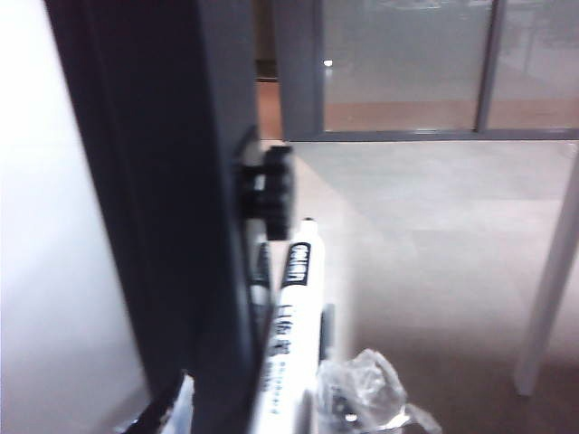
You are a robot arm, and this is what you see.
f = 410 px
Input: Between the white leg located at x=546, y=288 and the spot at x=460, y=155, which is nearer the lens?
Output: the white leg located at x=546, y=288
Input: In the actual world, the white leg located at x=546, y=288 is how far from the black clamp knob located at x=266, y=191? Round it. Spell it out.
Output: one hundred two centimetres
Input: Which one is closer up, the black clamp knob located at x=266, y=191 or the marker pen located at x=291, y=317?
Output: the black clamp knob
Input: How much distance lies between the marker pen located at x=291, y=317 and the spot at x=357, y=183, point to point? Round it. Spell it out.
Output: two hundred three centimetres
Input: the camera and the spot at x=158, y=334 less than 6.3 centimetres apart?
Output: no
Input: Would you say the spot at x=563, y=100 lies more than 200 centimetres from where the camera is?
Output: yes
